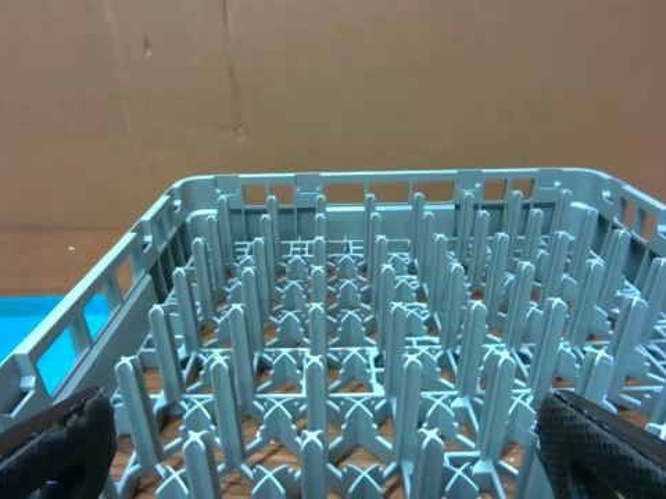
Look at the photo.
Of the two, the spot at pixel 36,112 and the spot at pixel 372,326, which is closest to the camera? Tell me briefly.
The spot at pixel 372,326, by the look of it.
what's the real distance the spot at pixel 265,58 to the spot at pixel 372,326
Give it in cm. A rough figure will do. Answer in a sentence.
It comes to 35 cm.
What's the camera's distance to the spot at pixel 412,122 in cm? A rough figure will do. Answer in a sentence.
The depth is 58 cm.
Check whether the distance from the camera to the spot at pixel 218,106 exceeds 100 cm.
No
